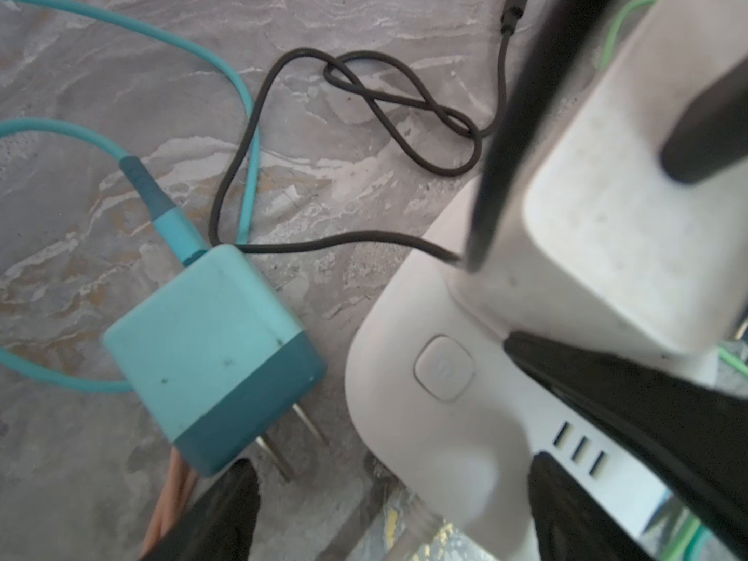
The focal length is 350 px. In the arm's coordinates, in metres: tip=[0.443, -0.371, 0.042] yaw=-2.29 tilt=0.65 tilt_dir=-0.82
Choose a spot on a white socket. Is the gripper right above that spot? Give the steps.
White socket: at (442, 441)
Going straight down, the gripper lands at: (389, 475)
Offset right in the picture: about 0.015 m
Offset up in the picture: about 0.008 m
Picture right, in the arm's axes = (cos(yaw), sin(yaw)) = (cos(-2.29), sin(-2.29)) = (-0.659, -0.752)
Picture up, in the arm's axes = (-sin(yaw), cos(yaw)) = (0.752, -0.659)
Move = offset right * picture right + offset up * picture up = 0.015 * (-0.659, -0.752) + 0.008 * (0.752, -0.659) = (-0.004, -0.017) m
New position = tip + move = (0.443, -0.371) + (-0.004, -0.017) = (0.439, -0.388) m
Distance to move = sqrt((-0.004)^2 + (-0.017)^2) = 0.017 m
Lined up (within 0.02 m)? 0.017 < 0.02, so yes
